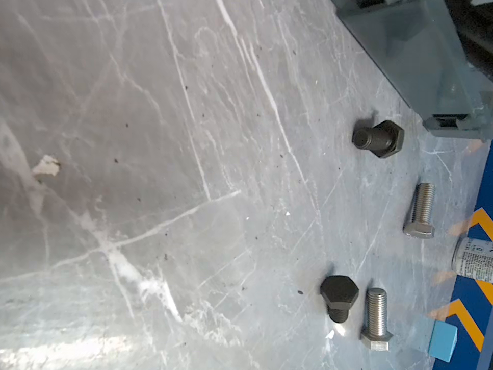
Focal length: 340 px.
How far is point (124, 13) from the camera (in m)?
0.11
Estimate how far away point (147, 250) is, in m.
0.14
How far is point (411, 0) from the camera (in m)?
0.16
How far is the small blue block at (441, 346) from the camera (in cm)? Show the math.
Physical size ≈ 5.5 cm
Edge pixels: (439, 359), (447, 323)
Size in pixels = √((447 - 439)² + (359 - 323)²) = 37 px
Distance from the camera = focal length · physical size / size in pixels = 340 · 5.5 / 37 = 50.5 cm
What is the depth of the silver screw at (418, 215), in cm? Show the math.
Physical size ≈ 5.1 cm
Edge pixels: (418, 184), (418, 237)
Size in pixels = 237 - 184 = 53 px
Distance from the camera = focal length · physical size / size in pixels = 340 · 5.1 / 53 = 32.7 cm
